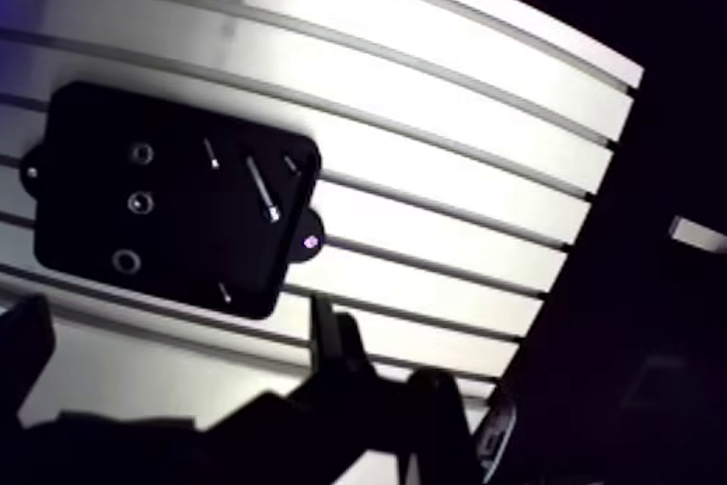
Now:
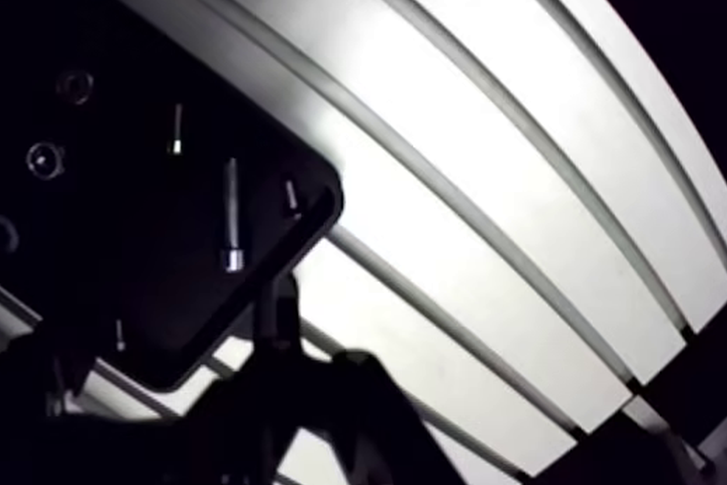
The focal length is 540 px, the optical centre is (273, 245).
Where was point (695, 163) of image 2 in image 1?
[546, 28]
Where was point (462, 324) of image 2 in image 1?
[434, 199]
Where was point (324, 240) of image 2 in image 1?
[319, 181]
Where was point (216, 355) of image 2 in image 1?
[286, 281]
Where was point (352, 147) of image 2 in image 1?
[318, 122]
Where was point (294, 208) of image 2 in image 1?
[295, 169]
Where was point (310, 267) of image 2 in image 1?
[319, 200]
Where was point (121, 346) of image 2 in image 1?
[228, 299]
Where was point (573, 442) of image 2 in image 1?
[565, 254]
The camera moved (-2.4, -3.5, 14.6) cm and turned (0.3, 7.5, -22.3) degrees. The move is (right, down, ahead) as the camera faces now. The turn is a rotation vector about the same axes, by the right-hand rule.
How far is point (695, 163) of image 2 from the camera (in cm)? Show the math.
Same point in image 1: (546, 28)
Lens distortion: too large to triangulate
Depth ≈ 22.2 cm
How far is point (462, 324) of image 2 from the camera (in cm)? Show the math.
Same point in image 1: (434, 199)
Lens distortion: too large to triangulate
Depth ≈ 26.8 cm
